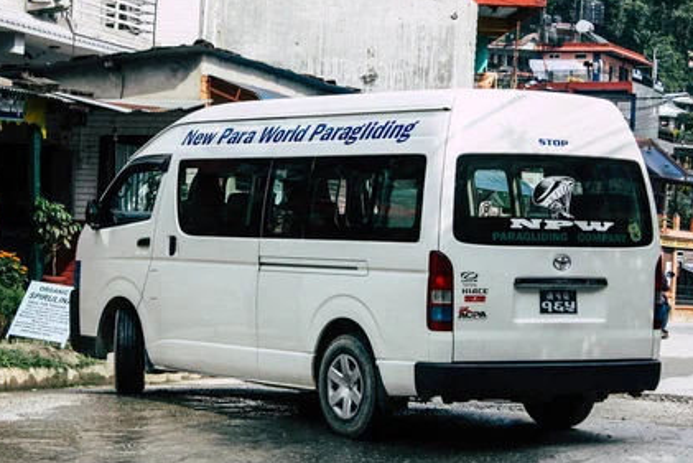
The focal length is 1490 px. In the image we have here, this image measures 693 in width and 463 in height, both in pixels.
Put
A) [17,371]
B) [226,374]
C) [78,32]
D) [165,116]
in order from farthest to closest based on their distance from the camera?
[78,32], [165,116], [17,371], [226,374]

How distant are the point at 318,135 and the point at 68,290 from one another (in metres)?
5.76

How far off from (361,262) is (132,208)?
347cm

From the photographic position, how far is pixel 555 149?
33.8 ft

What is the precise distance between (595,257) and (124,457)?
348cm

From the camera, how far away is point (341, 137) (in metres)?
10.8

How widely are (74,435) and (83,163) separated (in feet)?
42.1

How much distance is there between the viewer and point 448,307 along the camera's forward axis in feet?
31.9

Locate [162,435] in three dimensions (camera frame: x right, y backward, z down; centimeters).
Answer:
(-128, -1038, 142)

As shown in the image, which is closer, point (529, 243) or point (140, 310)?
point (529, 243)

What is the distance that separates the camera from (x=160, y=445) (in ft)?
32.5

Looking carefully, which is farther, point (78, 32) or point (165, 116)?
point (78, 32)

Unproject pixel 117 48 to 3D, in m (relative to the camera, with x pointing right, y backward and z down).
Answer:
(-4.69, -30.48, -3.75)

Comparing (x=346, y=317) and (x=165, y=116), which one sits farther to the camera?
(x=165, y=116)

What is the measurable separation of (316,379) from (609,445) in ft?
6.92

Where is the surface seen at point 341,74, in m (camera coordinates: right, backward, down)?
(-0.13, -39.84, -4.18)

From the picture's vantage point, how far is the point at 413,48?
132 feet

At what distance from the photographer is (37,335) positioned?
1578cm

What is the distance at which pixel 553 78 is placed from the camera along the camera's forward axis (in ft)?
256

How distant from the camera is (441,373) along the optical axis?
382 inches

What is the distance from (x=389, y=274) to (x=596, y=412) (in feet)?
13.0

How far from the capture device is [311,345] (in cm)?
1077

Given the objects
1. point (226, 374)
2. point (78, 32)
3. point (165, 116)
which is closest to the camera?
point (226, 374)
